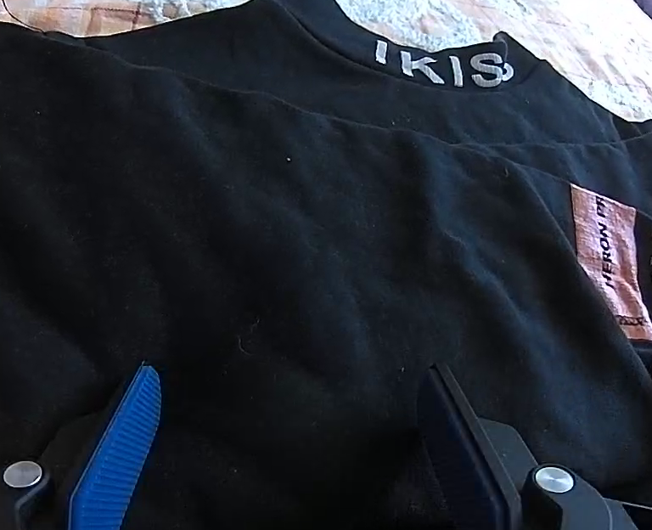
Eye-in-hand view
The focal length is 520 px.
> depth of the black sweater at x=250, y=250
13.1 centimeters
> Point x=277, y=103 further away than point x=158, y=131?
yes
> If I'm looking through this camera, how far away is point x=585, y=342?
15.9 centimeters
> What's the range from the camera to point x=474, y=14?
33.2 centimeters
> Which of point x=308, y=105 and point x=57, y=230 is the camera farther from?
point x=308, y=105
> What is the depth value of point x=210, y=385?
11.5 centimeters
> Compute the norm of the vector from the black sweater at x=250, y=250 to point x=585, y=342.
11.3 centimeters
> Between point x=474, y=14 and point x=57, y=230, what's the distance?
32.4 centimeters
